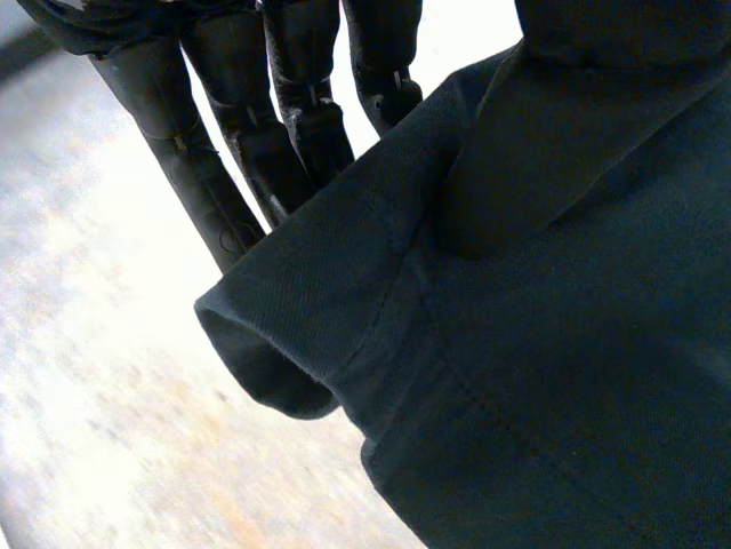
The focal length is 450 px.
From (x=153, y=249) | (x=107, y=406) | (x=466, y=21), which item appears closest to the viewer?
(x=107, y=406)

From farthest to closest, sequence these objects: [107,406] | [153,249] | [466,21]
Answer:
[466,21] > [153,249] > [107,406]

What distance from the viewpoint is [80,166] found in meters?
0.85

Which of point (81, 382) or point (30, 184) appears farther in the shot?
point (30, 184)

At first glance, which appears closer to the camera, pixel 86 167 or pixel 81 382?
pixel 81 382

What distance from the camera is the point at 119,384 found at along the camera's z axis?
64.5 cm

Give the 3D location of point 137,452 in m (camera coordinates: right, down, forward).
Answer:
(-0.313, 0.237, 0.608)

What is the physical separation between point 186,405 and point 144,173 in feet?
1.53

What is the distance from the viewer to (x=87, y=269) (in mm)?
761

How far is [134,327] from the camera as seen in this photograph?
68.9 cm

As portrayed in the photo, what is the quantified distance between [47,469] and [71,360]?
0.503 feet

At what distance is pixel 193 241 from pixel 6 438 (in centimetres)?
39.1

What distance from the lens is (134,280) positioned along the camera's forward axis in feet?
2.42

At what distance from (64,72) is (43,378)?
678 millimetres

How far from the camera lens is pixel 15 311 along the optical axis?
732 millimetres

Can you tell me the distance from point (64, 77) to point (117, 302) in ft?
1.90

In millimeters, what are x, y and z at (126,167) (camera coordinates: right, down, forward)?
(-453, -209, 839)

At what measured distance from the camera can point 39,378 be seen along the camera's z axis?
2.228 ft

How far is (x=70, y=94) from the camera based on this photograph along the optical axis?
92.9 cm

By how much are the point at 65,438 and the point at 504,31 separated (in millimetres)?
1050

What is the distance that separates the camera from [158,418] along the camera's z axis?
24.39 inches

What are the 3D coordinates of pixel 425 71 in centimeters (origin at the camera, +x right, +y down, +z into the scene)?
(11.6, -40.8, 88.1)
